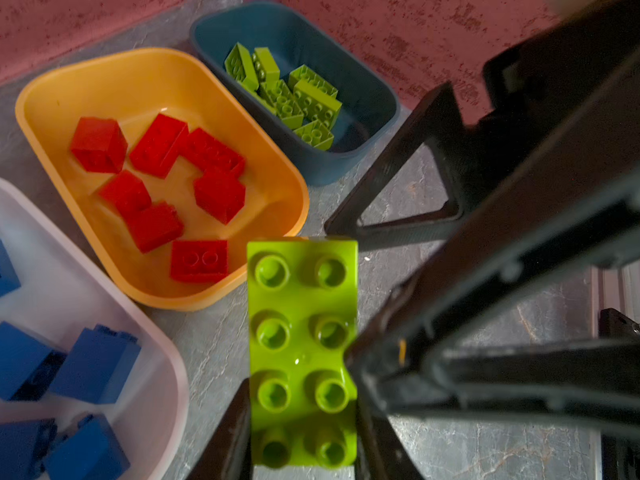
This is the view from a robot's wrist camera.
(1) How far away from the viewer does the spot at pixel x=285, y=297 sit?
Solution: About 7.7 cm
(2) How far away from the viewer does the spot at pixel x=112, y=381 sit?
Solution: About 17.6 cm
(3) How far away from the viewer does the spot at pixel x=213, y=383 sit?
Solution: About 21.6 cm
